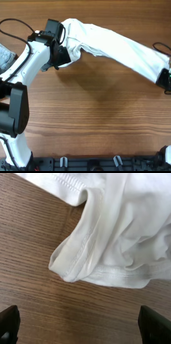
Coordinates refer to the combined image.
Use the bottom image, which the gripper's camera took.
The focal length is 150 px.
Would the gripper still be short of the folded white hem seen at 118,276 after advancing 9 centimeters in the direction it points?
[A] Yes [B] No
B
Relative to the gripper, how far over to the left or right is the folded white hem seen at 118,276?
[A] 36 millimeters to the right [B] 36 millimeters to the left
A
